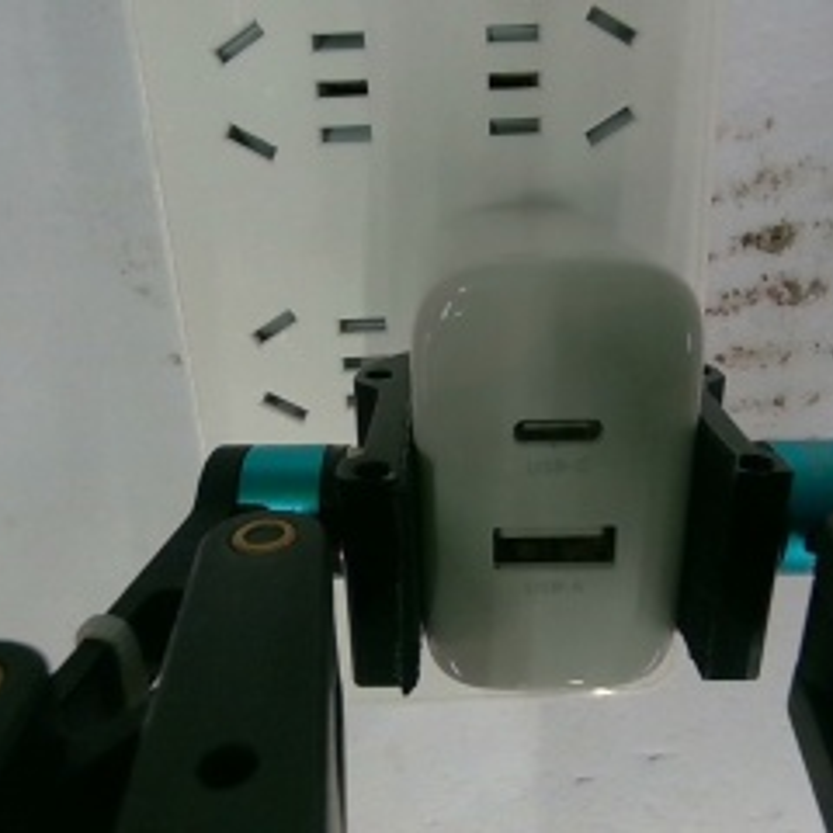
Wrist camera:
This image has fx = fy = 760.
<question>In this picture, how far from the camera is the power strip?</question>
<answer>115 millimetres</answer>
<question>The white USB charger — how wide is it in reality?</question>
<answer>31 millimetres</answer>
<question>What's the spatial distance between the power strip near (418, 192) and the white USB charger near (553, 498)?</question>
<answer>55 millimetres</answer>
